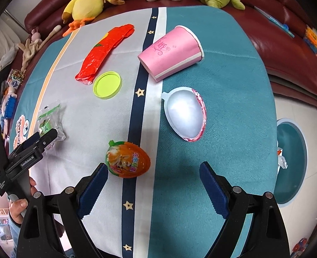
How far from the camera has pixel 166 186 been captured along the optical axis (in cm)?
16.4

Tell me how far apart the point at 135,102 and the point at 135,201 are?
153mm

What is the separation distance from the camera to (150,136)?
0.604 ft

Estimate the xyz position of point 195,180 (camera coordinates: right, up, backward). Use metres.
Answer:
(0.051, -0.070, -0.160)

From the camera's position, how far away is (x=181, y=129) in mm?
162

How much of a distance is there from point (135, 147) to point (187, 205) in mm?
113

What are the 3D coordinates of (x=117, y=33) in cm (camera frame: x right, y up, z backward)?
(-9.7, 23.3, -23.5)

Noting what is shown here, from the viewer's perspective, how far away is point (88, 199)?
6.8cm

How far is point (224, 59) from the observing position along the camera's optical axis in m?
0.195

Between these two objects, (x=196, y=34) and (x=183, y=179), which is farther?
(x=196, y=34)

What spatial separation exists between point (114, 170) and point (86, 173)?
70mm

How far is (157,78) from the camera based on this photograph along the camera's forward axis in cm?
18.1

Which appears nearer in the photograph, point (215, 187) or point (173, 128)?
point (215, 187)

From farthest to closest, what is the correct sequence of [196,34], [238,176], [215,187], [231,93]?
[196,34], [231,93], [238,176], [215,187]

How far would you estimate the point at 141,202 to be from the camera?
16.3 cm

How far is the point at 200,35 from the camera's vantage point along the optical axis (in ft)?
0.720

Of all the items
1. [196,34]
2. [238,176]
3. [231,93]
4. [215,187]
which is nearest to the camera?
[215,187]

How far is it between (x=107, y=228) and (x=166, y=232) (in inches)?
4.03

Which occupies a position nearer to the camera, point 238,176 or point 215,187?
point 215,187

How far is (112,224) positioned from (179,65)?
0.902 feet

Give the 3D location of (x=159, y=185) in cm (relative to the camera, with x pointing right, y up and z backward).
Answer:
(0.2, -7.8, -16.5)

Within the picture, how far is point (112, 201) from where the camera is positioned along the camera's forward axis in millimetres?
168

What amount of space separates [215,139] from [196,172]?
0.053m
